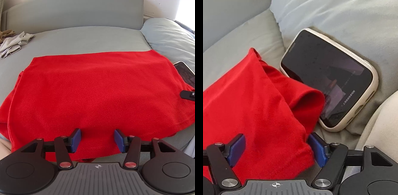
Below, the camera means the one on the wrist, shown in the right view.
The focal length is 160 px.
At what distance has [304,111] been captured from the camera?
0.177 m

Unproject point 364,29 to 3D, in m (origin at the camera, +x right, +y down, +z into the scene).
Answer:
(0.078, -0.081, 0.165)

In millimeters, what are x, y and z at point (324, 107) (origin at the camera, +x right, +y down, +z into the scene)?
(28, 11, 178)

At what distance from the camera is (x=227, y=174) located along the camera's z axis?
60 mm

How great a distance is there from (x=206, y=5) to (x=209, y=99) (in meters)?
0.471

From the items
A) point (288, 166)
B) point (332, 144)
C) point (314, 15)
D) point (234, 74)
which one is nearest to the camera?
point (332, 144)

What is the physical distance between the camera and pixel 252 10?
51.0 centimetres

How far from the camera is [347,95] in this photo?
0.530 feet

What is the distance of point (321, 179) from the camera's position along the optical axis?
6.2cm

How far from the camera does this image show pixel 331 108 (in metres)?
0.172

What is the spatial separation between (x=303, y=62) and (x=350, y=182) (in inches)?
7.43

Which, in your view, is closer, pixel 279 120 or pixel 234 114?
pixel 279 120

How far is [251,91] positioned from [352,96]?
0.128m

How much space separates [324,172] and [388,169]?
0.114 ft

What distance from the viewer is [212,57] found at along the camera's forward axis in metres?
0.451

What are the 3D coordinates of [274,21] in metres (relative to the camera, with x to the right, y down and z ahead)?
(-0.073, -0.230, 0.434)

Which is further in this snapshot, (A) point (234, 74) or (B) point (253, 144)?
(A) point (234, 74)

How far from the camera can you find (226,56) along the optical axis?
0.403 meters

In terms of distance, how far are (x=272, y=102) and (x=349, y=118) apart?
0.287ft

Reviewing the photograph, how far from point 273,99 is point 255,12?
484mm

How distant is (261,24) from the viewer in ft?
1.442

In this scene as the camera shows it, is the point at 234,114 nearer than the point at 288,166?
No

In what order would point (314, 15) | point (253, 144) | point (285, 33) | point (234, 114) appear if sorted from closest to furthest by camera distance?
1. point (253, 144)
2. point (234, 114)
3. point (314, 15)
4. point (285, 33)
